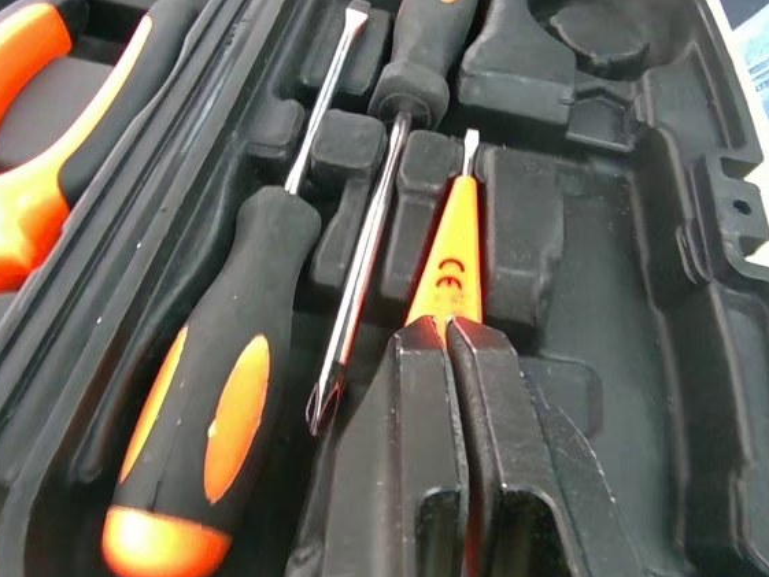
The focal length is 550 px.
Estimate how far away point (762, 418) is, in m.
0.108
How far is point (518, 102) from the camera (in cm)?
15.9
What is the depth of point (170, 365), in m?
0.099
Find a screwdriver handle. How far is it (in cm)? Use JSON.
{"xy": [193, 462], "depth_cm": 8.9}
